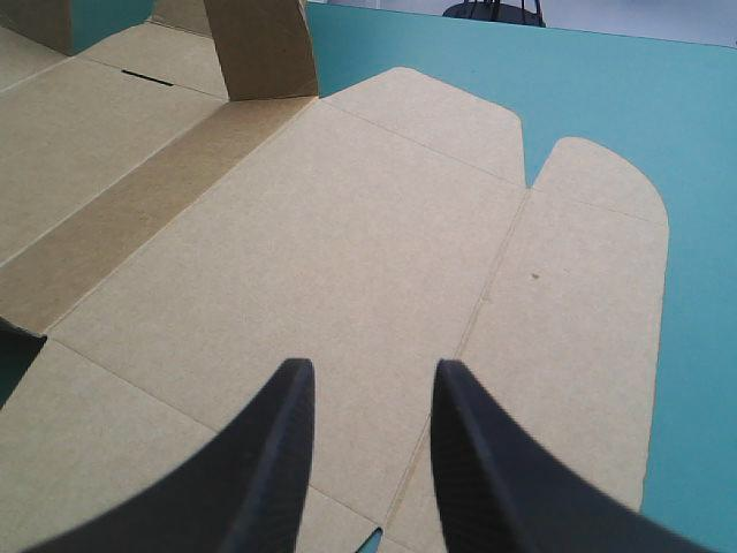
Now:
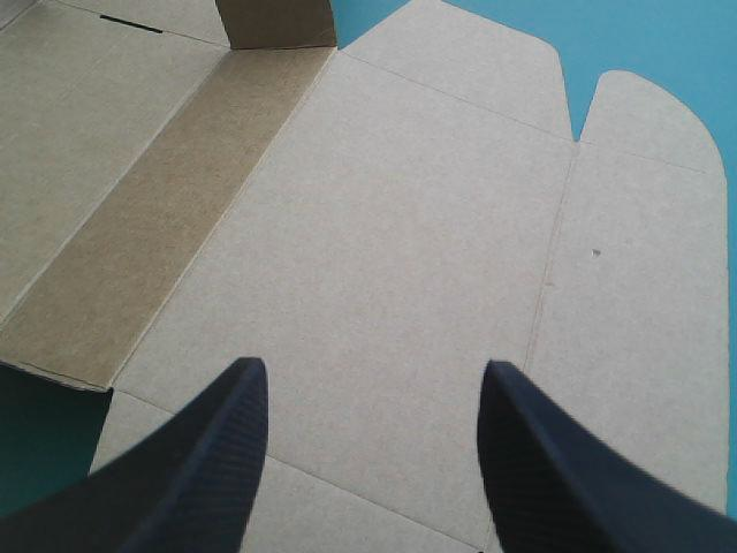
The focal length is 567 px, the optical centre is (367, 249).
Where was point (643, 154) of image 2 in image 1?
[594, 203]
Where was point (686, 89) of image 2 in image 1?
[634, 155]
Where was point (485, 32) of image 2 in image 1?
[453, 98]
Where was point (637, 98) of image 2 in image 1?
[589, 159]
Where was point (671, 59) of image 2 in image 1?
[620, 132]
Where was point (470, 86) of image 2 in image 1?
[437, 137]
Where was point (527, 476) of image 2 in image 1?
on the gripper
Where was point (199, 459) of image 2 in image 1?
on the gripper
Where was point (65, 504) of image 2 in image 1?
on the gripper
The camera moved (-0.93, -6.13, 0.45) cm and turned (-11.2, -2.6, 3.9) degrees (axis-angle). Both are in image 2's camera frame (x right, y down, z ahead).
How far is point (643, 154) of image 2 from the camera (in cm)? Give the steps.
In image 1: (594, 203)
Lens distortion: small
Without the rotation = (594, 203) rotated by (11.2, 2.6, -3.9) degrees = (626, 69)
Parallax in y = 69 - 154 = -85 px
Pixels from centre = 69 - 249 = -180 px
Depth = (focal length * move down - pixels from centre * move ahead) / parallax = (567 * (-6.13) - (-180) * 0.45) / (-85) = (-3475.71 - (-81)) / (-85) = -3394.71 / (-85) = 39.9 cm
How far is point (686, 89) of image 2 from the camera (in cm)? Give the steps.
In image 1: (634, 155)
Lens distortion: small
Without the rotation = (634, 155) rotated by (11.2, 2.6, -3.9) degrees = (671, 11)
Parallax in y = 11 - 89 = -78 px
Pixels from centre = 11 - 249 = -238 px
Depth = (focal length * move down - pixels from centre * move ahead) / parallax = (567 * (-6.13) - (-238) * 0.45) / (-78) = (-3475.71 - (-107.1)) / (-78) = -3368.61 / (-78) = 43.2 cm
